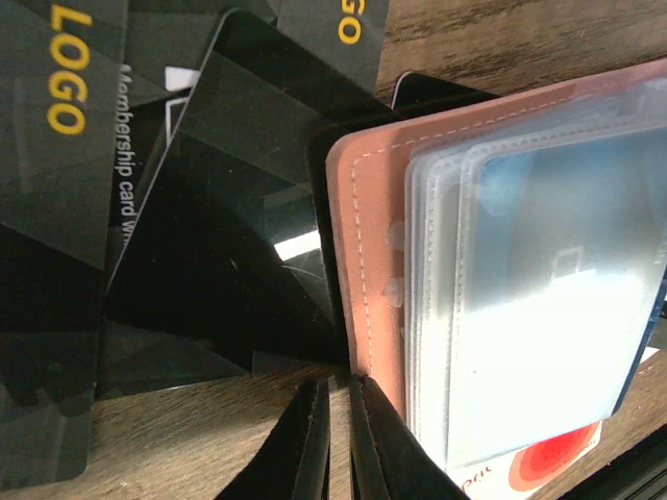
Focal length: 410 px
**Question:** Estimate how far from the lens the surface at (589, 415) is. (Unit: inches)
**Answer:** The surface at (589, 415) sits about 4.7 inches away.

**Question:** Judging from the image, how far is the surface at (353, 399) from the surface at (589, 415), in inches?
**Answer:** Approximately 3.2 inches.

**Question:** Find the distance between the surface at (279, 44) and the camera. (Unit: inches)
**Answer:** Approximately 2.4 inches.

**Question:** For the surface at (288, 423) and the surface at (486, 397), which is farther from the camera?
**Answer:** The surface at (486, 397) sits farther back.

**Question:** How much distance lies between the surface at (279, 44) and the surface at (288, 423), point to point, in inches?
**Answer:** 2.4 inches

